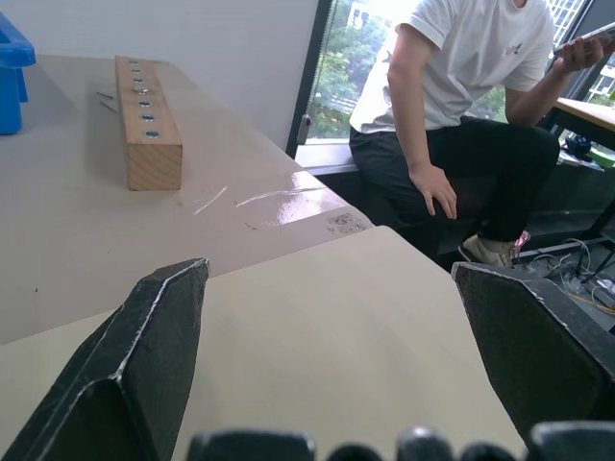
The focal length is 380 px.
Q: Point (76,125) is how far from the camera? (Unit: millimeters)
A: around 315 millimeters
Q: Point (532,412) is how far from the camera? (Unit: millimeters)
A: around 72 millimeters
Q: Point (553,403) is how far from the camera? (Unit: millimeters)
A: around 67 millimeters
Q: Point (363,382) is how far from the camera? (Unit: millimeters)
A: around 156 millimeters
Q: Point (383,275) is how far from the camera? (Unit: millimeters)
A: around 230 millimeters
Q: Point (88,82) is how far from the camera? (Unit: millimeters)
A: around 408 millimeters
